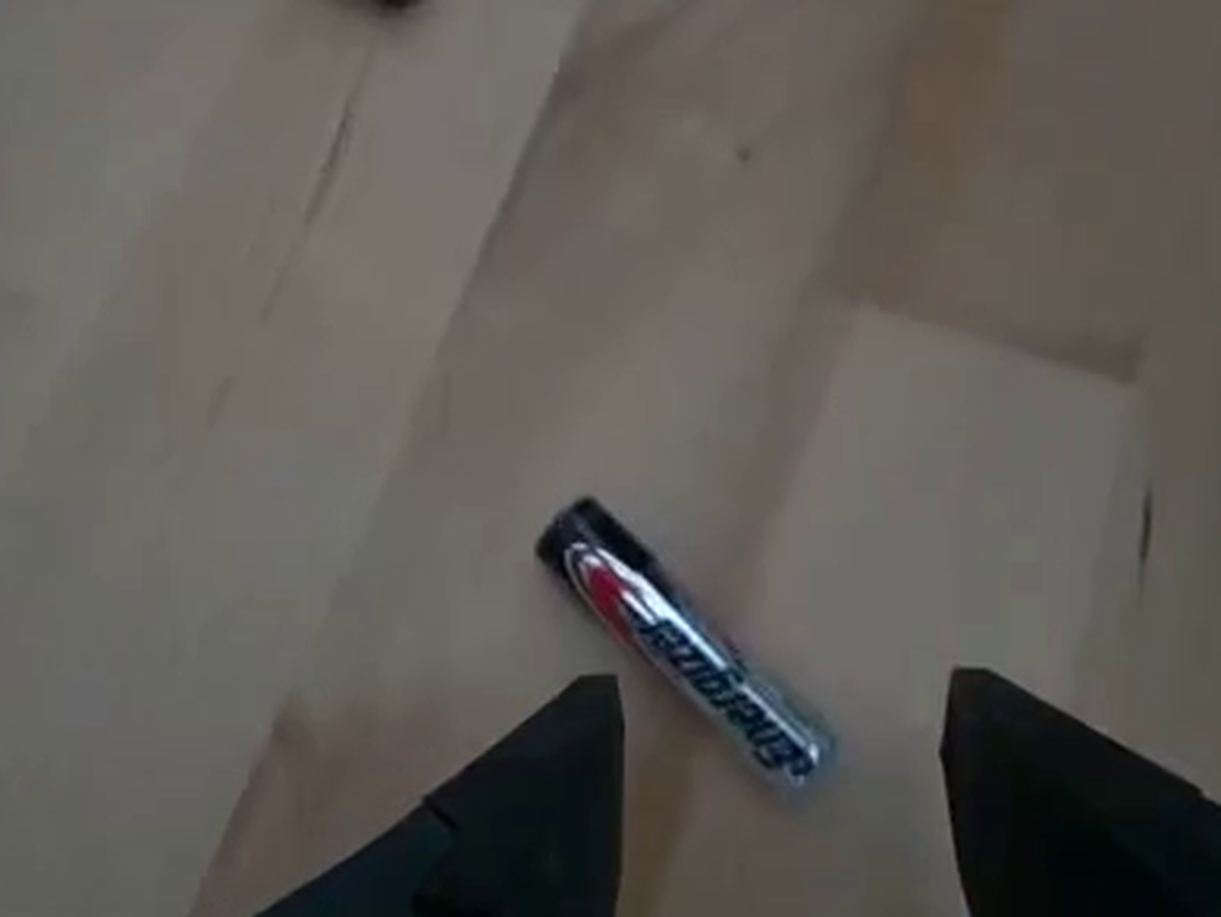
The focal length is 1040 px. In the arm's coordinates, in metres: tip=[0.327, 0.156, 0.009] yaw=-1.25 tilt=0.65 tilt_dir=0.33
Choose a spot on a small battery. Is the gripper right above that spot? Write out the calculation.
Small battery: pixel (591, 554)
Where the gripper would land: (757, 733)
Error right in the picture ≈ -0.019 m
Error up in the picture ≈ 0.021 m
Picture right, in the arm's axes = (cos(yaw), sin(yaw)) = (cos(-1.25), sin(-1.25)) = (0.315, -0.949)
Picture up, in the arm's axes = (-sin(yaw), cos(yaw)) = (0.949, 0.315)
Move = error right × picture right + error up × picture up = -0.019 × (0.315, -0.949) + 0.021 × (0.949, 0.315) = (0.014, 0.025) m
Target = tip + move = (0.327, 0.156) + (0.014, 0.025) = (0.341, 0.181) m
Length of the move = √(0.014² + 0.025²) = 0.029 m
Lined up (within 0.02 m)? 0.029 ≥ 0.02, so no
